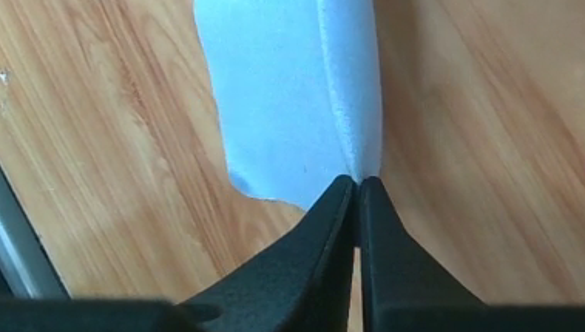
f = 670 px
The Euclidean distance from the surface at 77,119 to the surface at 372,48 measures 10 centimeters.
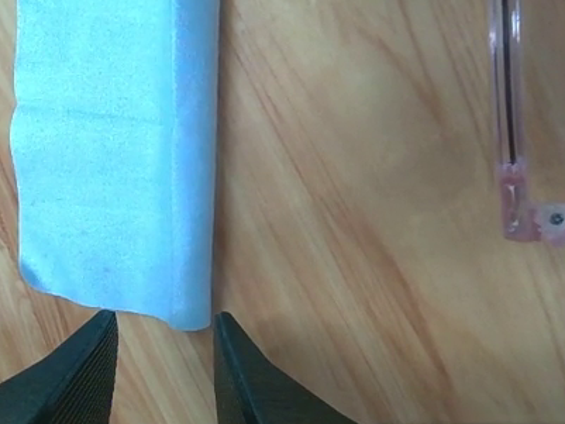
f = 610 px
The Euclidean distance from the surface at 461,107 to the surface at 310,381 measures 8 centimeters.
